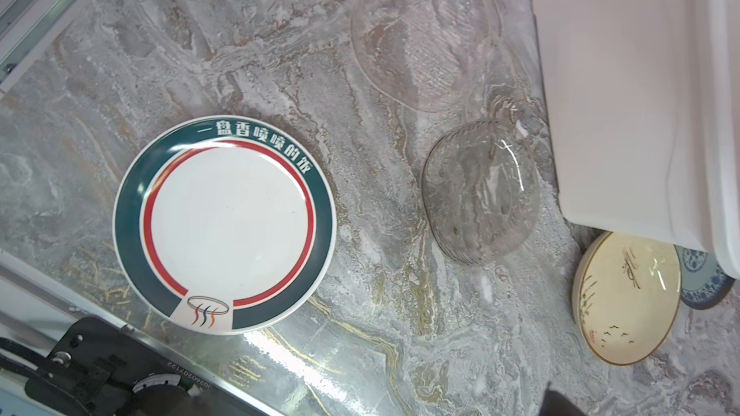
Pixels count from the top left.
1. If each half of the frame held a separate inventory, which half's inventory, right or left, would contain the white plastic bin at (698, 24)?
Right.
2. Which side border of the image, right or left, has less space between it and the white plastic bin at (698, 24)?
Right.
